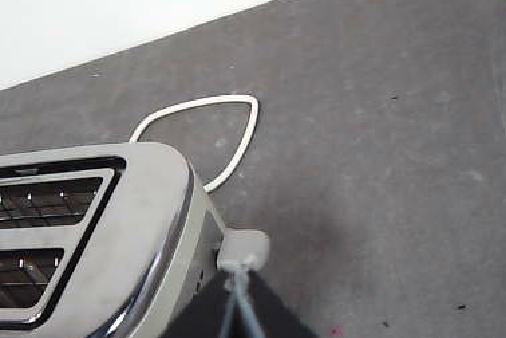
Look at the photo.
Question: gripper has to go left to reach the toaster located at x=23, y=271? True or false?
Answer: true

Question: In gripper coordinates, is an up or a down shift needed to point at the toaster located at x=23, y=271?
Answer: down

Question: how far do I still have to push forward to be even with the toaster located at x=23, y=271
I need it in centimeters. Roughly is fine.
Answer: 18 centimeters

